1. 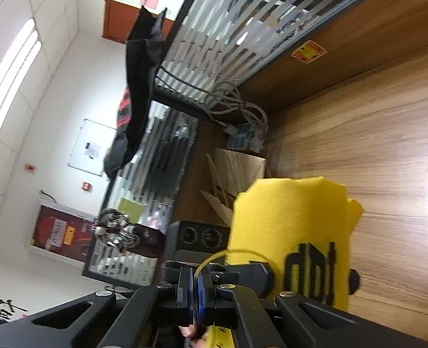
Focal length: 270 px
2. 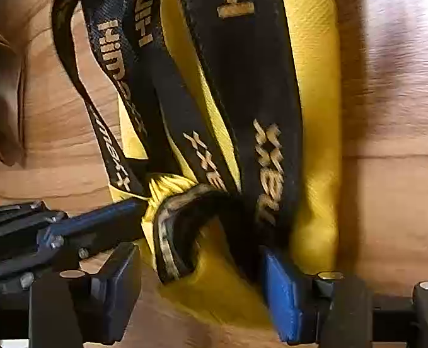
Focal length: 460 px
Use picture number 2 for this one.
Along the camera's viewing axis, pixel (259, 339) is 0.7 ft out.
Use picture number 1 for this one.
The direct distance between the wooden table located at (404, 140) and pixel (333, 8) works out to 0.8 ft.
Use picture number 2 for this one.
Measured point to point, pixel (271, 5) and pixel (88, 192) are 0.8 ft apart.
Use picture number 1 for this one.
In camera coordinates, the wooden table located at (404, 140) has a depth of 1.1 ft.
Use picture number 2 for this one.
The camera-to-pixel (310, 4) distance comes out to 0.5 ft.
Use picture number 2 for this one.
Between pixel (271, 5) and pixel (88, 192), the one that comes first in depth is pixel (271, 5).
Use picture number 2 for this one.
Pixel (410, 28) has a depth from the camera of 0.4 ft.
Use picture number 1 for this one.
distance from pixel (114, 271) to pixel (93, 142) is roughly 10.2 ft
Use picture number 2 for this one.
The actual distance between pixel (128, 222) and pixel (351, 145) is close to 0.4 ft.
